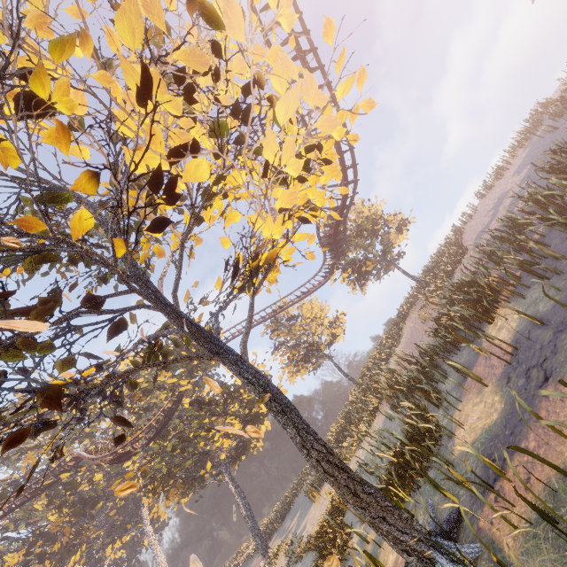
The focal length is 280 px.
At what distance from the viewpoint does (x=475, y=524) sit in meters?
4.88

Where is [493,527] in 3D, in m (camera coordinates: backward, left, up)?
(-4.29, -3.18, -3.69)

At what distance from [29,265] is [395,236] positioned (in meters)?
24.4

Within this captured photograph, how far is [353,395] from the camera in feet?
98.1

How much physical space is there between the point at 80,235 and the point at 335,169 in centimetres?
472

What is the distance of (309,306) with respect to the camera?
1469 inches

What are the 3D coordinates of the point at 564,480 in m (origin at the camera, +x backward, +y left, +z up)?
(-3.86, -3.83, -2.69)

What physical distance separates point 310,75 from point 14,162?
3.53m

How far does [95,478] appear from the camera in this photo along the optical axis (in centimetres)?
3070

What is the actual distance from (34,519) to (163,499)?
131 ft

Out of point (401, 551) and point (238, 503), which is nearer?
point (401, 551)

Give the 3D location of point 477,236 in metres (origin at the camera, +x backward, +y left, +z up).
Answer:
(-21.20, -14.54, 3.48)

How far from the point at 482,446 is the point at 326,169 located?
6.73 metres

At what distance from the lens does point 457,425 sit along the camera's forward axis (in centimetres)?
760

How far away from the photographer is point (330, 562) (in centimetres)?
478

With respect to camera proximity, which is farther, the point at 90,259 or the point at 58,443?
the point at 58,443

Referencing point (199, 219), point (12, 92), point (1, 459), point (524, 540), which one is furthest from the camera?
point (1, 459)

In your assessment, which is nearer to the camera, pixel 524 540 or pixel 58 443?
pixel 524 540

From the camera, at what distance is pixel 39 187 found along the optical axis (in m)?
2.75

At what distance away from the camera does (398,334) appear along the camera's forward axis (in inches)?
1062

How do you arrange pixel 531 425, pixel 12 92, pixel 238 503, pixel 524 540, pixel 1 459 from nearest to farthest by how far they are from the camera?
pixel 12 92 → pixel 524 540 → pixel 531 425 → pixel 238 503 → pixel 1 459

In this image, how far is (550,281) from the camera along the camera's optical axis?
7.57 m

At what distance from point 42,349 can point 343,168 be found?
1612 centimetres
